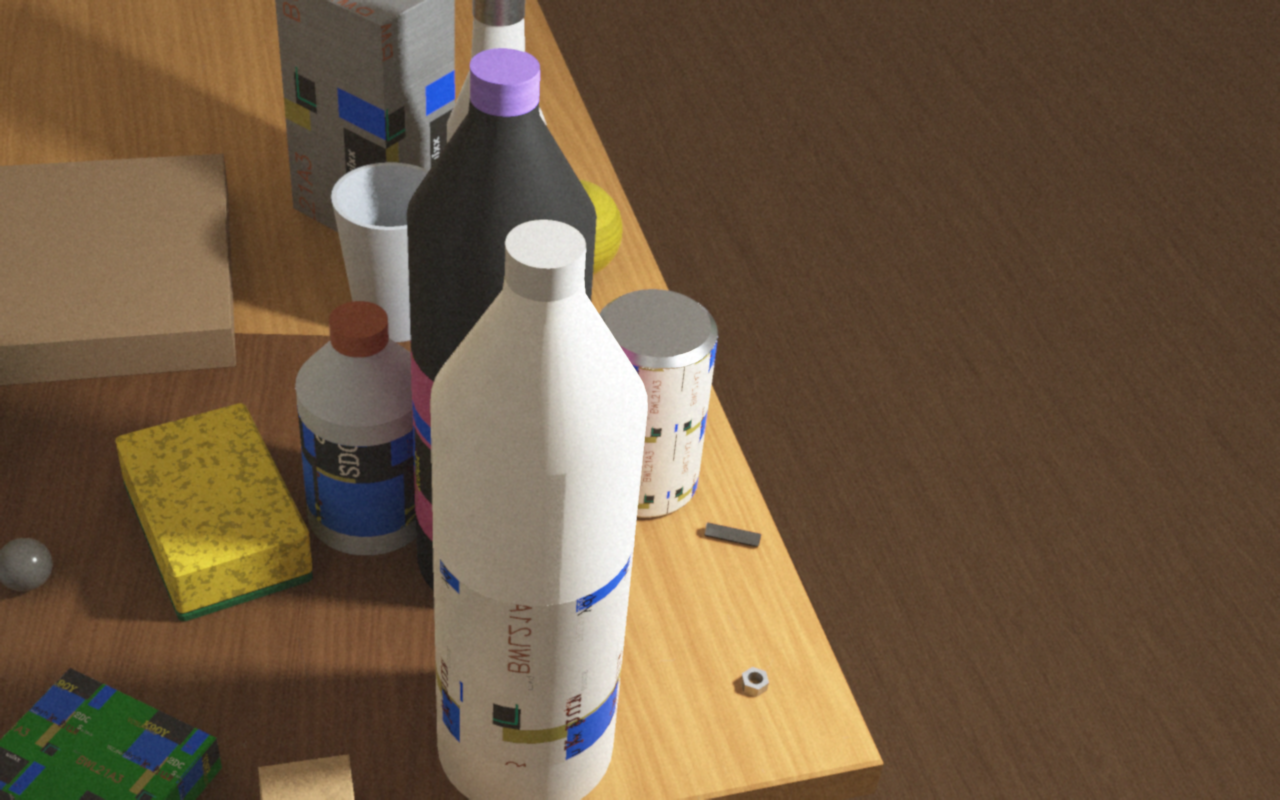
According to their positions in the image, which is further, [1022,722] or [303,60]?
[1022,722]

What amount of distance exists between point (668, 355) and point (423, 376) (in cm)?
14.1

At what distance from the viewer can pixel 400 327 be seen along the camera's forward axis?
1027 millimetres

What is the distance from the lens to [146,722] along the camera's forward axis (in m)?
0.78

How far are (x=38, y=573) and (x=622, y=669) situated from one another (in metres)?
0.31

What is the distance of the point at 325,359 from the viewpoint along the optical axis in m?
0.84

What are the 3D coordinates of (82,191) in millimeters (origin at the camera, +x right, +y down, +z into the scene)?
(-370, -138, 1078)

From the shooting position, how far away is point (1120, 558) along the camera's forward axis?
6.703 feet

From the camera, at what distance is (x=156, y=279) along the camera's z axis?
1.01 meters

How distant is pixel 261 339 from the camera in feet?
3.38

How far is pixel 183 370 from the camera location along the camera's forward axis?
1002mm

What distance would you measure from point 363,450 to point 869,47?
89.55 inches

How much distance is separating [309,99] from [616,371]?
0.50 metres

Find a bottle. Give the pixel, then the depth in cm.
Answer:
[533, 530], 65.0 cm

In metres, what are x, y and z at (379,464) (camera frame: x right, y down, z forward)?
(-0.137, 0.034, 0.856)

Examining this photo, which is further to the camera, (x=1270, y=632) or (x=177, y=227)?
(x=1270, y=632)

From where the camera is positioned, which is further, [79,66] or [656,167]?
[656,167]

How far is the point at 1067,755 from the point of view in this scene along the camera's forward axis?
1812 millimetres
